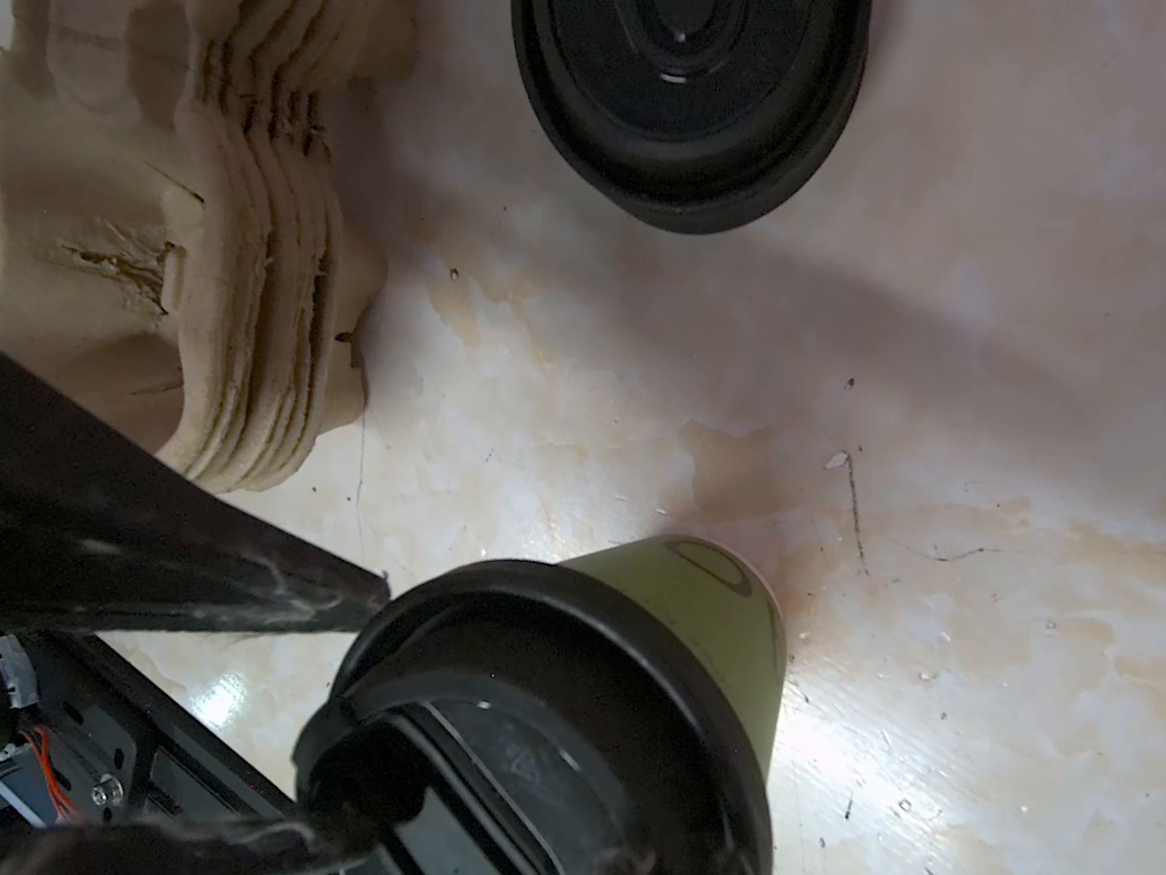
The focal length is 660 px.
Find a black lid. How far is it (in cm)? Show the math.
Pixel: (692, 57)
Endpoints: (526, 90), (857, 90)
Apparent size = 857 − 526 = 331 px
Actual size ≈ 8.3 cm
Depth = focal length × actual size / apparent size = 660 × 8.3 / 331 = 16.5 cm
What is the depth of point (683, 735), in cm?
10.4
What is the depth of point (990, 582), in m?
0.19
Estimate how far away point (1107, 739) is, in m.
0.18
